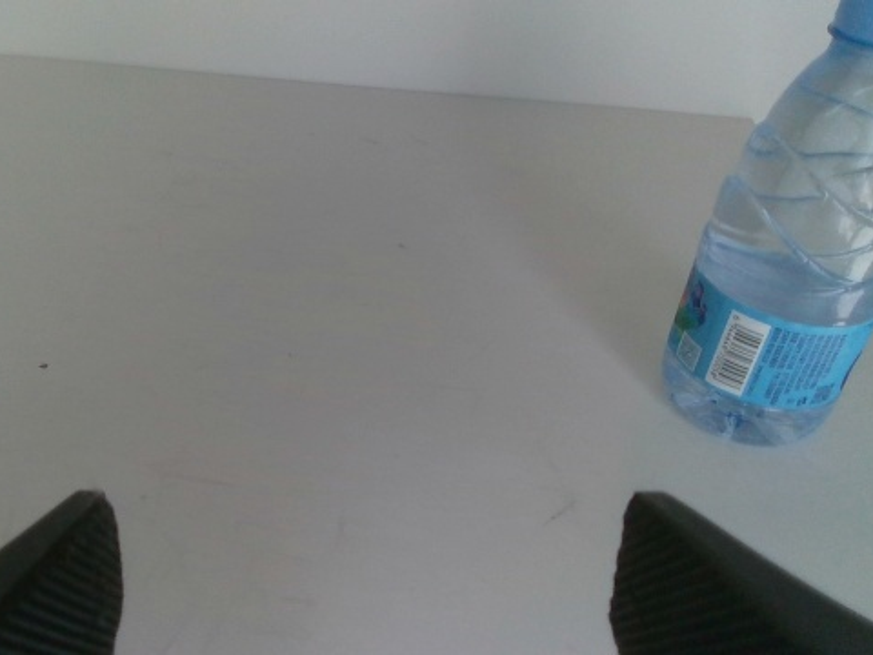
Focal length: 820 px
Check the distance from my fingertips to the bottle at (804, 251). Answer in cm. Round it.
23 centimetres in a straight line.

